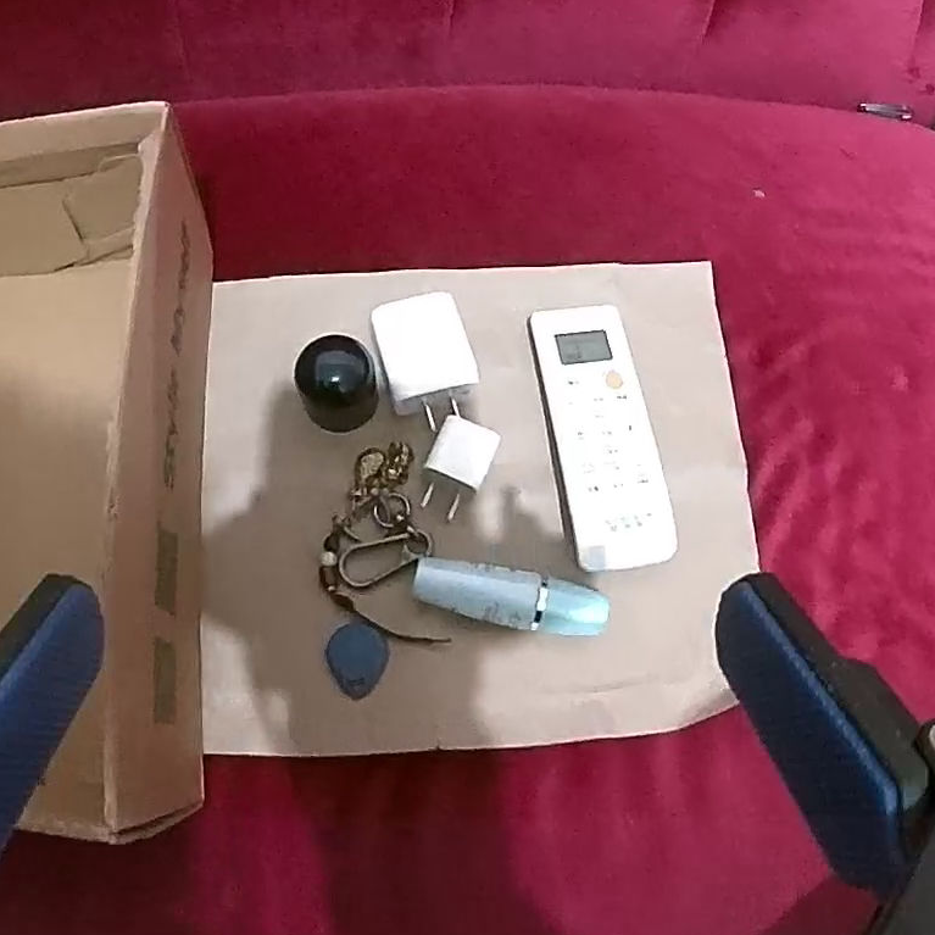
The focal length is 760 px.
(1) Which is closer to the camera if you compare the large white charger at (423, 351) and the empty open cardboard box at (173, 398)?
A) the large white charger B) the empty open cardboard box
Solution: B
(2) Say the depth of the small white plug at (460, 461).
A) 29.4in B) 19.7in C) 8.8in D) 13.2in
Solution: D
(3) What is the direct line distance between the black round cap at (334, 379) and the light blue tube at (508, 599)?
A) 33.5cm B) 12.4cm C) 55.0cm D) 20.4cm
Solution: B
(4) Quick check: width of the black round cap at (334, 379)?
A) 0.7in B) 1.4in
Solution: B
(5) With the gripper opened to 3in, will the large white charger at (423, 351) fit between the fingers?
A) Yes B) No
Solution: A
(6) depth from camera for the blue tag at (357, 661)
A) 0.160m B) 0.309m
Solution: B
